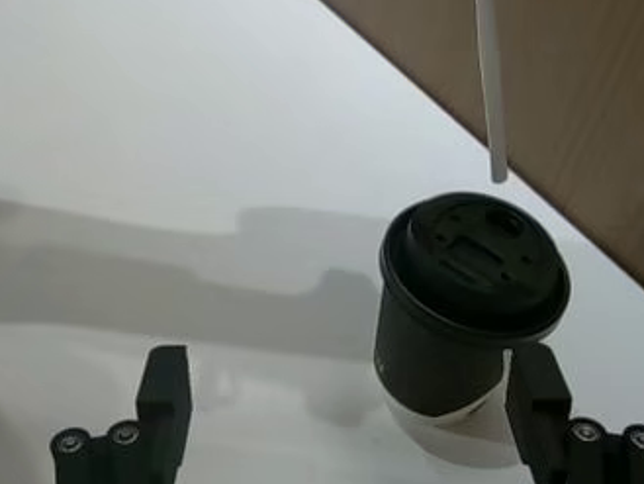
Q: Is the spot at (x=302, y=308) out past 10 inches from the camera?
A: yes
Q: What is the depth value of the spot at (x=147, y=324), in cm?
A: approx. 43.5 centimetres
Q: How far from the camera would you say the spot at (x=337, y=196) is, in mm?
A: approx. 531 millimetres
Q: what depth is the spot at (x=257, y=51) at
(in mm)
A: approx. 642 millimetres
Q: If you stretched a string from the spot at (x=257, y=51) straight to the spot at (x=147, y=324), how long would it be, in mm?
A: approx. 296 millimetres
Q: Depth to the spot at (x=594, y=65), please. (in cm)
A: approx. 49.4 centimetres
